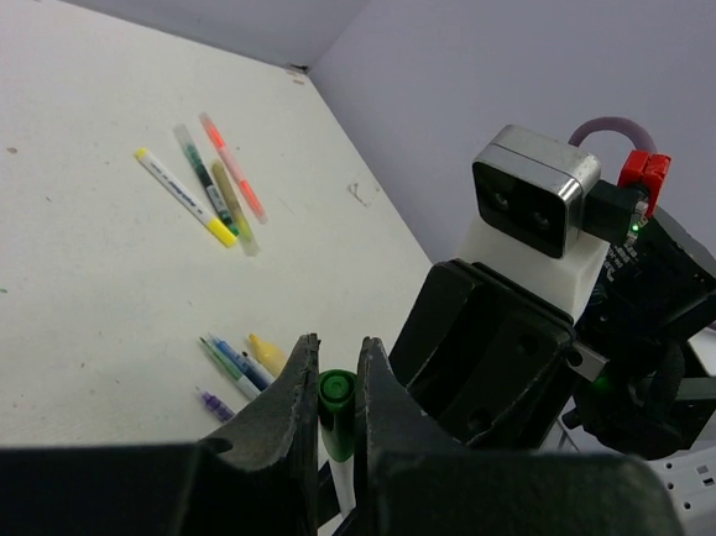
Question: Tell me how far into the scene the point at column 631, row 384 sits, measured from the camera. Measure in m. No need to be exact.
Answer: 0.25 metres

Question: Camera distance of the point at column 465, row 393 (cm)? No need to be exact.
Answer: 18 centimetres

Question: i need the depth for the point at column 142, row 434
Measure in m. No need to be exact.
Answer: 0.32 metres

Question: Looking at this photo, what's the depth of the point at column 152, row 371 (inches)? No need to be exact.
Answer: 14 inches

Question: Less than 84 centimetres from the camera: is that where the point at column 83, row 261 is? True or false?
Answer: true

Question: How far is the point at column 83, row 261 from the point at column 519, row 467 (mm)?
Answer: 395 millimetres

